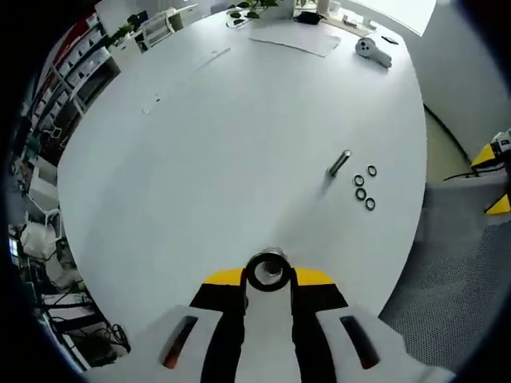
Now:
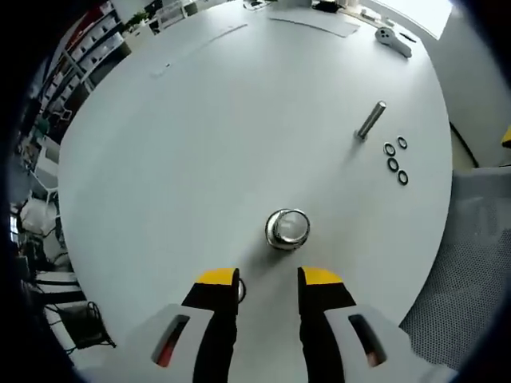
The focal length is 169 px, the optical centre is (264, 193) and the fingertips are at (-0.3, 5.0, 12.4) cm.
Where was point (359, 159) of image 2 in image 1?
[330, 194]
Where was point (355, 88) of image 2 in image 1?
[331, 120]
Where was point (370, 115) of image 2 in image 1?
[338, 159]
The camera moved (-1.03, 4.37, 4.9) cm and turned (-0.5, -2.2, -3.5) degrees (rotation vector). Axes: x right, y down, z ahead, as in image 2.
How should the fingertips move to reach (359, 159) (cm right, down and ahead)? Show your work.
In image 1: (330, 194)
Lens distortion: too large to triangulate
Depth ~ 16.6 cm
Right of the camera ~ 10.8 cm
Down from the camera ~ -3.8 cm
Offset = (right, down, depth) - fingertips = (10.8, -3.8, 16.6) - (-0.3, 5.0, 12.4) = (11.1, -8.8, 4.2) cm
If I closed now, would that point be between the fingertips? no
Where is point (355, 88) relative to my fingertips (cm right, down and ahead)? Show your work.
In image 1: (331, 120)
Lens distortion: too large to triangulate
Depth ~ 19.6 cm
Right of the camera ~ 14.2 cm
Down from the camera ~ -16.1 cm
Offset = (right, down, depth) - fingertips = (14.2, -16.1, 19.6) - (-0.3, 5.0, 12.4) = (14.5, -21.1, 7.2) cm
If I closed now, would that point be between the fingertips? no
